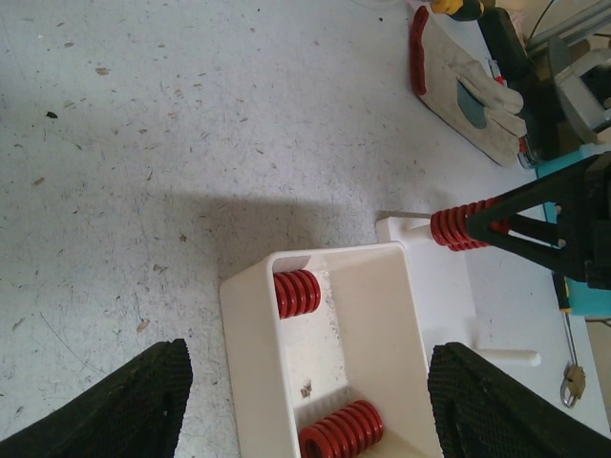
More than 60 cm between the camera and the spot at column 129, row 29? No
